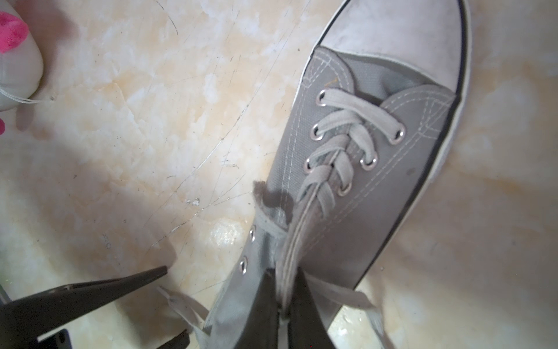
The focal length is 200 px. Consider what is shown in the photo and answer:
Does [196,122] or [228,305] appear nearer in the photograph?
[228,305]

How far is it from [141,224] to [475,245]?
261 millimetres

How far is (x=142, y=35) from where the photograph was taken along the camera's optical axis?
0.200 metres

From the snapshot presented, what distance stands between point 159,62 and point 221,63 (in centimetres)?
7.2

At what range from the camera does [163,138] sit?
18.6cm

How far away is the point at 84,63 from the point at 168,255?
23.2 centimetres

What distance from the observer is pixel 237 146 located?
0.162 metres

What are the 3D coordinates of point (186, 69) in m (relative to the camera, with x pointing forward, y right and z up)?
(0.181, -0.088, 0.089)

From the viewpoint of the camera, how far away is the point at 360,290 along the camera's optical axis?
130 mm

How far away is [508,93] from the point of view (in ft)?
0.363

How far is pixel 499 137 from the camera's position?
0.366ft

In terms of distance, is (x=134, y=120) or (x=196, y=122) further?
(x=134, y=120)

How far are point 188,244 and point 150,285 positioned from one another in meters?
0.058

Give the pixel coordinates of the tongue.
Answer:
[298, 226]

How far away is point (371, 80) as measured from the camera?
0.355 feet

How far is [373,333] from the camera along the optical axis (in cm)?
12.7

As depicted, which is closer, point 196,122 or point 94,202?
point 196,122

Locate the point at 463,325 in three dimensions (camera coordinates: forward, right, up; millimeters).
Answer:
(113, 106, -84)
